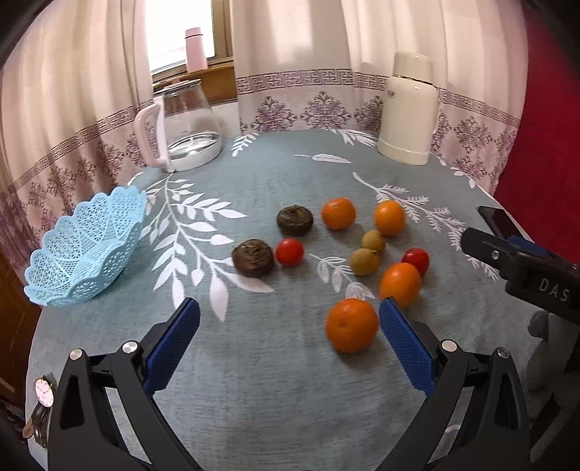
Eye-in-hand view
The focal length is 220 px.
Of the cream thermos @ (407,109) and the grey-blue leaf-print tablecloth @ (253,362), the lower depth value goes to the grey-blue leaf-print tablecloth.
Comparing point (276,427) and point (355,287), the smaller distance from the camera belongs to point (276,427).
The range offset of point (429,181) beyond point (146,261) is 11 centimeters.
The distance from the grey-blue leaf-print tablecloth @ (253,362) to the cream thermos @ (407,109) is 48 centimeters.
Point (247,395) has a depth from the camera of 12 centimeters.
The straight-line distance between point (146,261) and point (247,395) is 20 centimeters.
Between point (411,403) and point (355,287), the distance is 12 centimeters.
